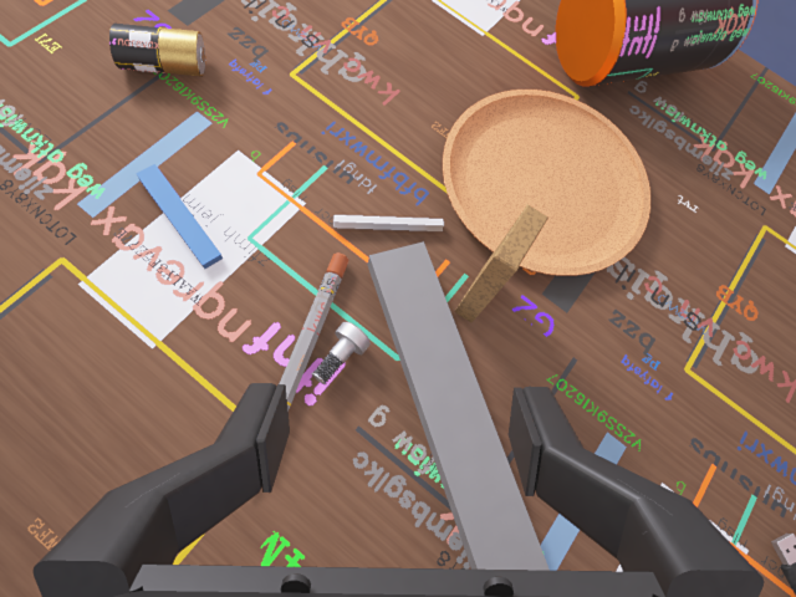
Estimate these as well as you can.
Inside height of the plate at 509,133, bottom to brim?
about 8 mm
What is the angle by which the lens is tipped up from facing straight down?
about 22°
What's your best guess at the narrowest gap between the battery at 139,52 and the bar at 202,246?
about 66 mm
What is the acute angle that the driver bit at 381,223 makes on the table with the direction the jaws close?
about 3°
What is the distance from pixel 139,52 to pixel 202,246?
about 130 mm
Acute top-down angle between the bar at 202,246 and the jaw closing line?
about 51°
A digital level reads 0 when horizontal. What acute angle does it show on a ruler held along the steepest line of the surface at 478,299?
about 90°
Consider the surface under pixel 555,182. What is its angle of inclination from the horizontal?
about 0°
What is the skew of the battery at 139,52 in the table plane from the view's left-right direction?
about 1°
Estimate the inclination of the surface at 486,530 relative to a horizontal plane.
about 0°
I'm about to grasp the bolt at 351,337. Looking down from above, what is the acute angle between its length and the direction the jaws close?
about 54°
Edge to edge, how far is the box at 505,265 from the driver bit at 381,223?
about 33 mm
